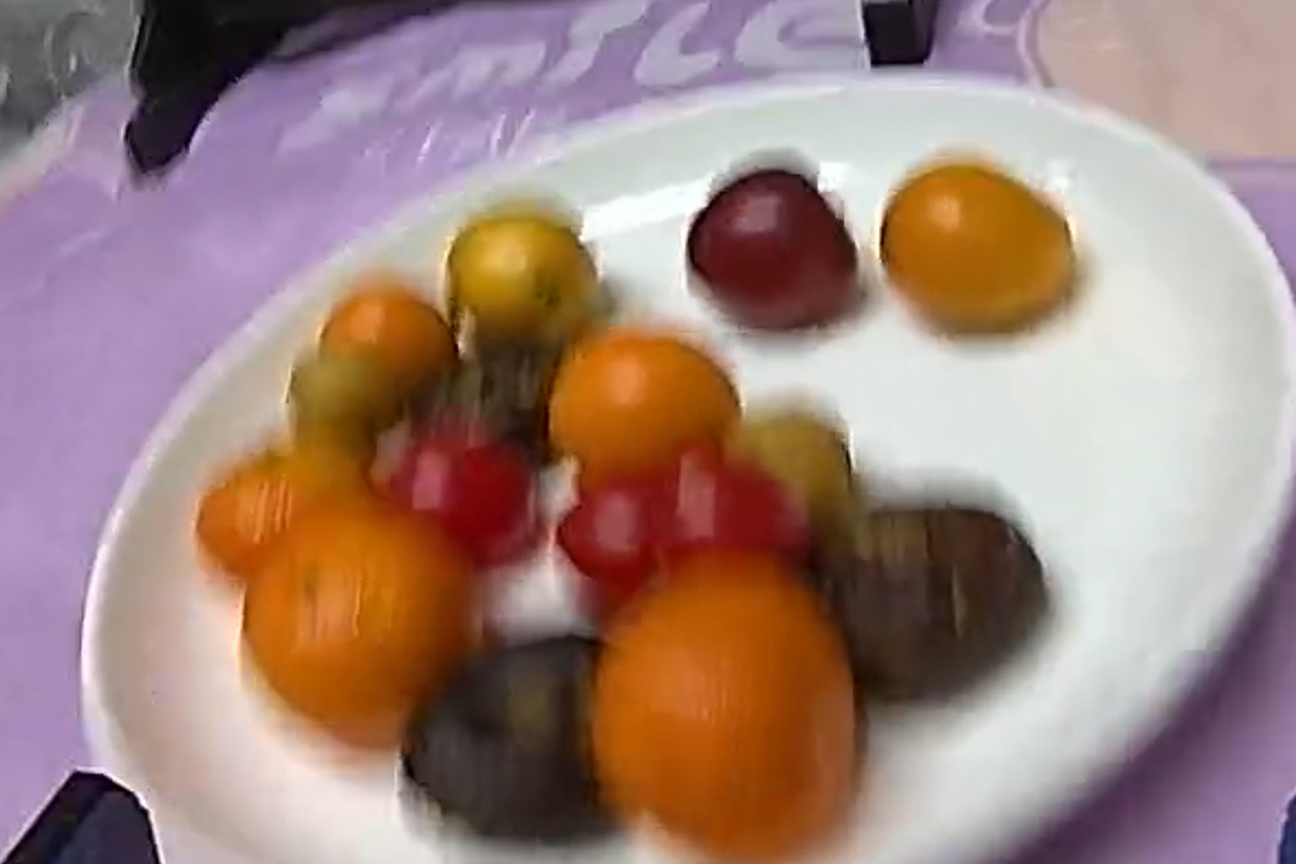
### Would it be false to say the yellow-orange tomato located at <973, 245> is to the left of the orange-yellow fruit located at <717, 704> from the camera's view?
yes

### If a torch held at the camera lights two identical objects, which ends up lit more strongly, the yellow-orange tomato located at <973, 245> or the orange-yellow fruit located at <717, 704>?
the orange-yellow fruit

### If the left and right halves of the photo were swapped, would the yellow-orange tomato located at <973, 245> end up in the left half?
yes

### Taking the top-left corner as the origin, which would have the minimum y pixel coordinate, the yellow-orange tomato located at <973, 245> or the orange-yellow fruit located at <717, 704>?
the yellow-orange tomato

